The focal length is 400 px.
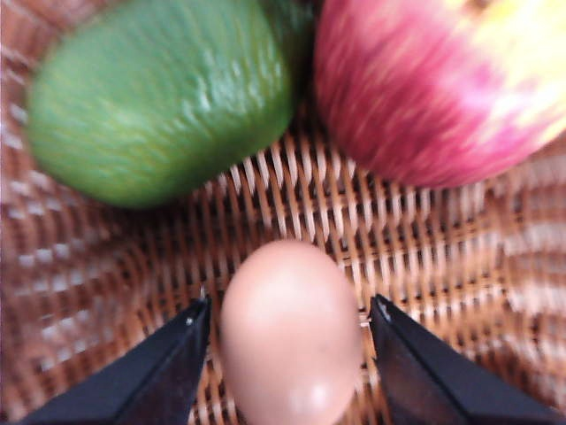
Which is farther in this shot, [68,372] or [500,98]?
[68,372]

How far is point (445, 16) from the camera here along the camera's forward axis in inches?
2.99

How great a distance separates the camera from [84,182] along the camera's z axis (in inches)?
4.02

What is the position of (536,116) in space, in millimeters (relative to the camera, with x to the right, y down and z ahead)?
(48, -19, 81)

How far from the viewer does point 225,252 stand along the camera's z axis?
0.146 metres

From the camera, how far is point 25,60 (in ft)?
0.379

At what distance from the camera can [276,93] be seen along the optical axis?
0.339 feet

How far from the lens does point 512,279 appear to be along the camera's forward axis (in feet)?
0.477

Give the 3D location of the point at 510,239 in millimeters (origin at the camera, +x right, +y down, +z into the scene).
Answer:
(77, 10, 143)

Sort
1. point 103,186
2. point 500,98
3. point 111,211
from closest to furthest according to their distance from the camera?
point 500,98
point 103,186
point 111,211

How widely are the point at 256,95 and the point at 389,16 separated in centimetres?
3.6

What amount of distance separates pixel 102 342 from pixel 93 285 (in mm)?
18

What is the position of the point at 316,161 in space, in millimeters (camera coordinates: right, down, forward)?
(8, -18, 146)

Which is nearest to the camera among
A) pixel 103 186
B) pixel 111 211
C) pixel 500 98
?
pixel 500 98

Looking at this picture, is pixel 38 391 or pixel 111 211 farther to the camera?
pixel 111 211

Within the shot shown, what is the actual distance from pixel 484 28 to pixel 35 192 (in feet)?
0.388

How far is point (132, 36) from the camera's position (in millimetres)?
89

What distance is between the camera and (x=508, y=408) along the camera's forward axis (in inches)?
2.75

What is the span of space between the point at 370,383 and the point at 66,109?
131 mm

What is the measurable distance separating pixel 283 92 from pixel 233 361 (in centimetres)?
7.7

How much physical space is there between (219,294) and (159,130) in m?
0.072

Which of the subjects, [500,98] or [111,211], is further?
[111,211]

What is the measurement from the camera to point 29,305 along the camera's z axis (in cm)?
10.7
